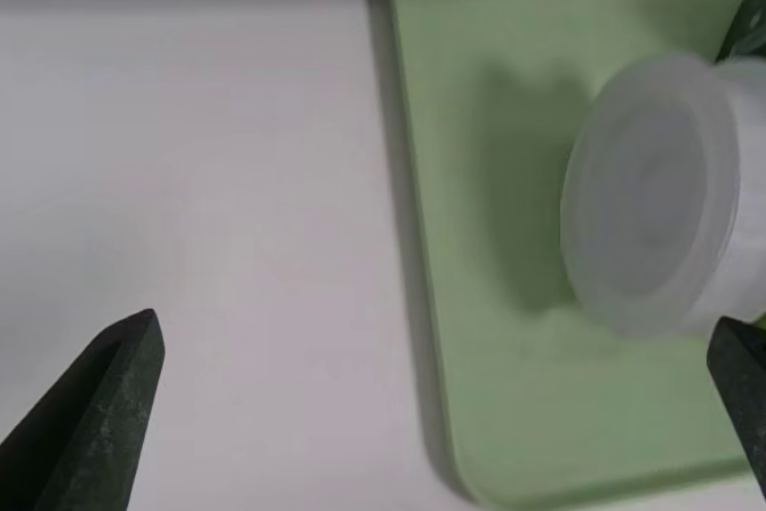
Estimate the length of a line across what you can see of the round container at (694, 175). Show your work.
True span: about 9.4 cm
Opposite edges: (691, 55), (691, 330)
Span in pixels = 330 - 55 = 275 px
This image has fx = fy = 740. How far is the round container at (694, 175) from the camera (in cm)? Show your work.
Distance from the camera = focal length * true span / span in pixels = 740 * 9.4 / 275 = 25.3 cm
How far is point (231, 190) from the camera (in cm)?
29.4
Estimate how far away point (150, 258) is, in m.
0.28
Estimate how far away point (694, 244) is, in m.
0.25
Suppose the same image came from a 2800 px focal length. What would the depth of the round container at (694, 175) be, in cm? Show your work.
Distance from the camera = focal length * true span / span in pixels = 2800 * 9.4 / 275 = 95.7 cm
